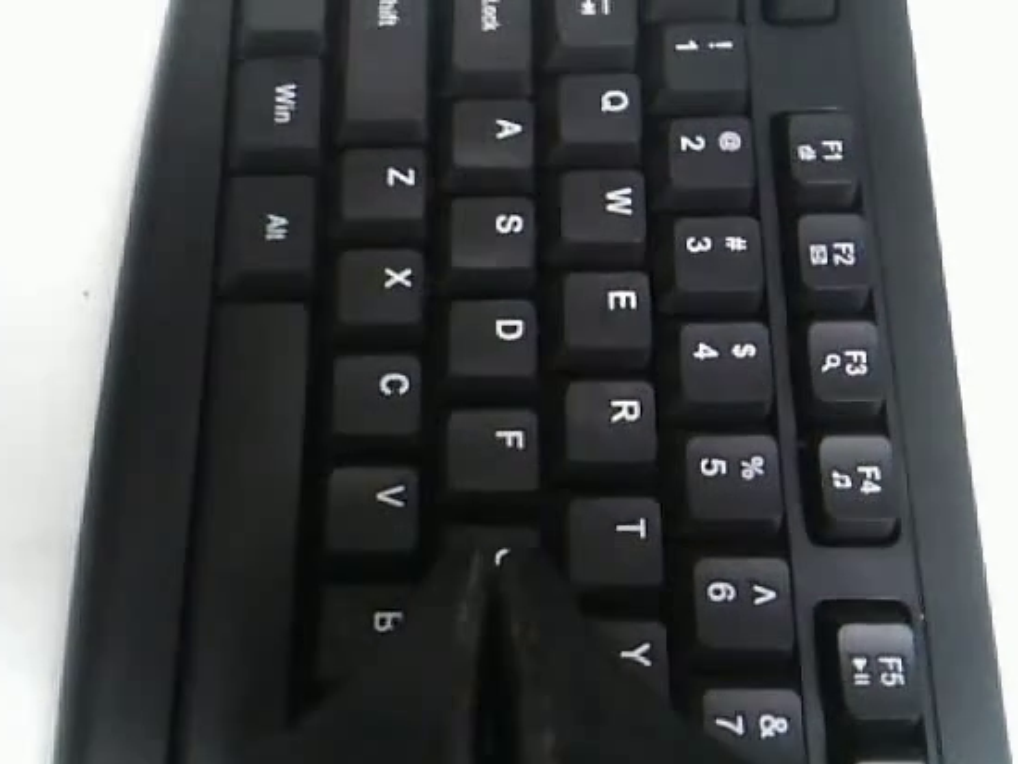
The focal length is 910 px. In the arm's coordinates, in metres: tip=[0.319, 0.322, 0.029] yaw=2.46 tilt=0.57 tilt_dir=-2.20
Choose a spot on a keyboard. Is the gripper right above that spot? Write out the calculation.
Keyboard: pixel (569, 278)
Where the gripper would land: (491, 654)
Error right in the picture ≈ 0.011 m
Error up in the picture ≈ 0.062 m
Picture right, in the arm's axes = (cos(yaw), sin(yaw)) = (cos(2.46), sin(2.46)) = (-0.777, 0.630)
Picture up, in the arm's axes = (-sin(yaw), cos(yaw)) = (-0.630, -0.777)
Move = error right × picture right + error up × picture up = 0.011 × (-0.777, 0.630) + 0.062 × (-0.630, -0.777) = (-0.048, -0.041) m
New position = tip + move = (0.319, 0.322) + (-0.048, -0.041) = (0.271, 0.281) m
Distance to move = √((-0.048)² + (-0.041)²) = 0.063 m
Lined up (within 0.02 m)? 0.063 ≥ 0.02, so no
